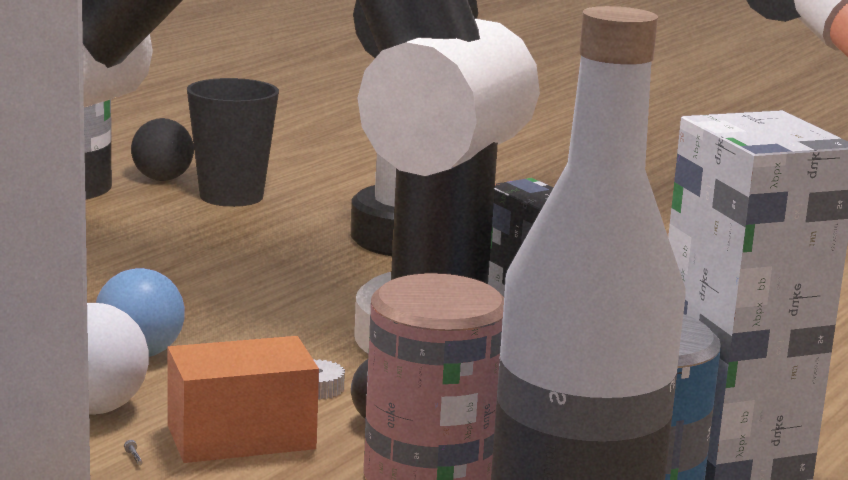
i need the depth for the block at (242, 398)
0.923 m
Is the point at (687, 260) more than 2 m from where the picture was taken? True or false?
false
Looking at this photo, is the can at (432, 378) or the cup at (232, 138) farther from where the picture was taken?
the cup
For this image, is the camera closer to the ball at (147, 305) or not, when compared with the point at (610, 229)? True or false?
false
How far off is the cup at (232, 138) from the can at (432, 378)?
0.511 m
what depth is the point at (599, 108) at
0.661 m
Give me the range from the camera to the point at (469, 205).
1.042 m
